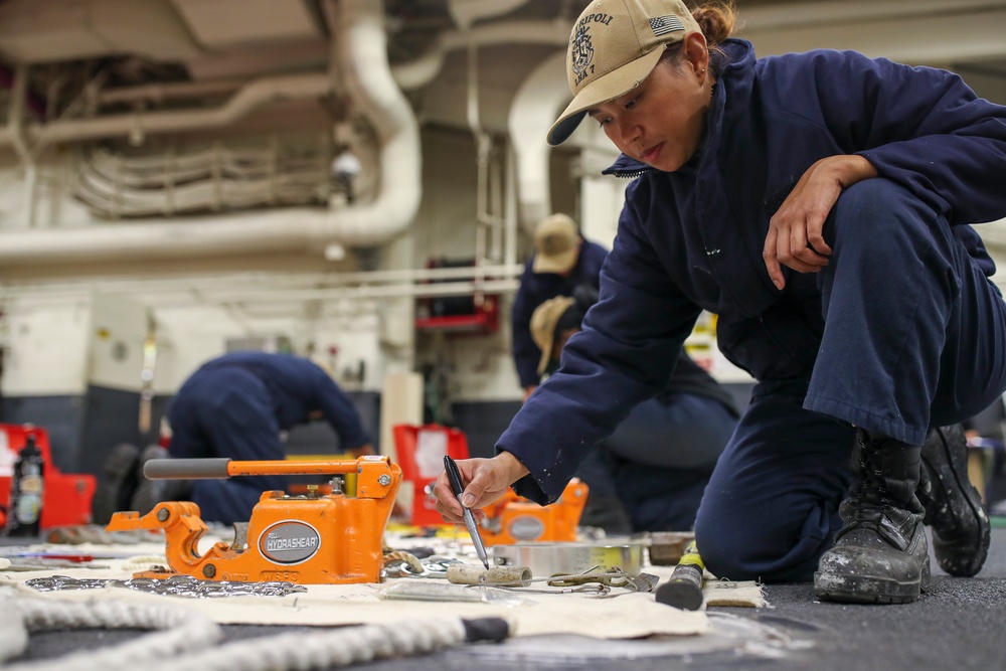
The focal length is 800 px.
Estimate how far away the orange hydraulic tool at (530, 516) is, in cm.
206.8
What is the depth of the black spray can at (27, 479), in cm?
287.3
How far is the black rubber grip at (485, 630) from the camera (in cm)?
72.0
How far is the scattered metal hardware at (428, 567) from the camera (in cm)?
135.8
